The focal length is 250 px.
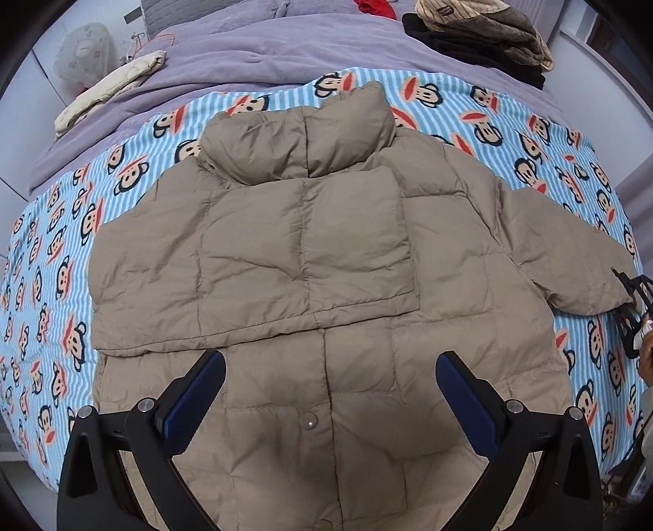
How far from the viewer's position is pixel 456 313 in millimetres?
198

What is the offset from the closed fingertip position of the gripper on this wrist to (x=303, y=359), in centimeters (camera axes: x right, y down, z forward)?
(-2.0, 2.9, 6.3)

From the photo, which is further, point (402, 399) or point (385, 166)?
point (385, 166)

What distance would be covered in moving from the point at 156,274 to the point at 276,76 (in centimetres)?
39.7

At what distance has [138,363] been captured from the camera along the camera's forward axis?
0.191m

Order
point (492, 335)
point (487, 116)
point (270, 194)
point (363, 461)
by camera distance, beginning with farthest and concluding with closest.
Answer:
point (487, 116)
point (270, 194)
point (492, 335)
point (363, 461)

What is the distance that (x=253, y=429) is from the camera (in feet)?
0.553

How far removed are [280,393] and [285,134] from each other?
251mm

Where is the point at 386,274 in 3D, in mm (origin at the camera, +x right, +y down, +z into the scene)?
(48, -4, 209)

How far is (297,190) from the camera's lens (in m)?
0.222

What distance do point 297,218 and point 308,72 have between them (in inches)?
13.49

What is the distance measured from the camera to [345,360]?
0.193 metres

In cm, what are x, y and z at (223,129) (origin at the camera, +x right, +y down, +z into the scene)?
(-12.1, -17.2, 23.4)

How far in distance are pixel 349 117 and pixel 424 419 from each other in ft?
0.965

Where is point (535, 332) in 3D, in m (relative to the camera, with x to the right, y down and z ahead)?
(0.203, 0.052, 0.183)

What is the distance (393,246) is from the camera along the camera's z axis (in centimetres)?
20.6

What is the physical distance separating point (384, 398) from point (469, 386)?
0.398 ft

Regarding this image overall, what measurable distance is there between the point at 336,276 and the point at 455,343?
11.7cm

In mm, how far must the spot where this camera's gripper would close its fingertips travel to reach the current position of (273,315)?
80

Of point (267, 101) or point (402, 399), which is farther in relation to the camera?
point (267, 101)

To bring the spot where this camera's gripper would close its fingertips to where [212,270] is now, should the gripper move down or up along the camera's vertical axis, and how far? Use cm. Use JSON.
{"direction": "up", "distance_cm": 4.2}

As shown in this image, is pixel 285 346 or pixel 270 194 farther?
pixel 270 194

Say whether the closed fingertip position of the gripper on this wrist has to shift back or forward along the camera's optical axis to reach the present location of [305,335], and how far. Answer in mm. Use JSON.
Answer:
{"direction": "forward", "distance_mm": 71}

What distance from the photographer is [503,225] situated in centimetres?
21.6

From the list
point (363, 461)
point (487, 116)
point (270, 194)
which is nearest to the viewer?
point (363, 461)

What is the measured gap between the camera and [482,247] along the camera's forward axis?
21.3 cm

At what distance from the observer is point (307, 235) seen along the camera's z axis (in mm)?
208
